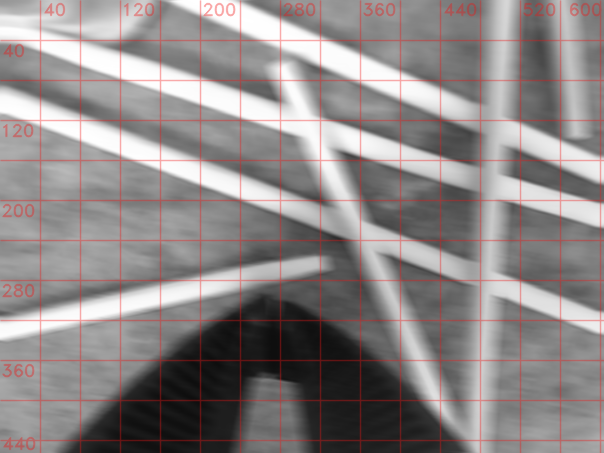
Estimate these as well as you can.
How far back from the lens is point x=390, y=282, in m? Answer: Looks like 0.133m.
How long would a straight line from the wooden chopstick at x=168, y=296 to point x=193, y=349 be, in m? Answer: Estimated: 0.029m.
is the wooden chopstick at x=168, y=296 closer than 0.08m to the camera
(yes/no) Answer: no
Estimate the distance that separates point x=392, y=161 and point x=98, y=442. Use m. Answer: I get 0.087m.
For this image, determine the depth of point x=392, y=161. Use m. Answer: Somewhere near 0.126m.
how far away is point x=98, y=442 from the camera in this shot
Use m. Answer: Roughly 0.081m from the viewpoint.
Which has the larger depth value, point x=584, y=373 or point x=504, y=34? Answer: Point x=584, y=373 is further away.
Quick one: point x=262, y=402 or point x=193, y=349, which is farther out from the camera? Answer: Point x=262, y=402 is the more distant one.
